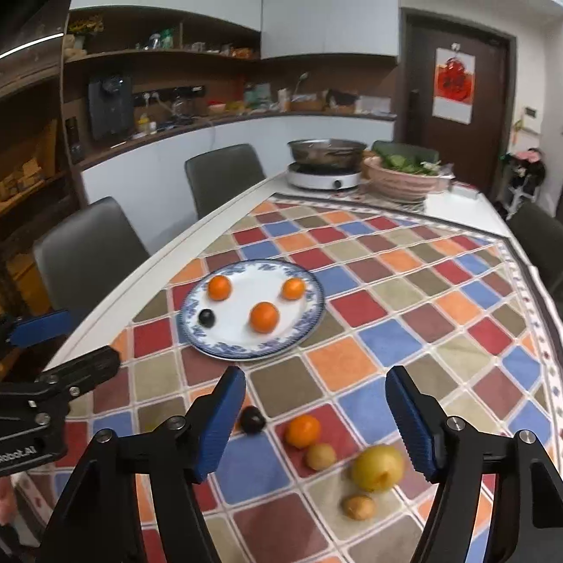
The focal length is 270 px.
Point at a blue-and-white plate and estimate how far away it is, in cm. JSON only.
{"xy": [257, 280], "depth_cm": 43.2}
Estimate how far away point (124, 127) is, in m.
0.885
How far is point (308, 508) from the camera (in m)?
0.186
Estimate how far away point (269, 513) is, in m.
0.180
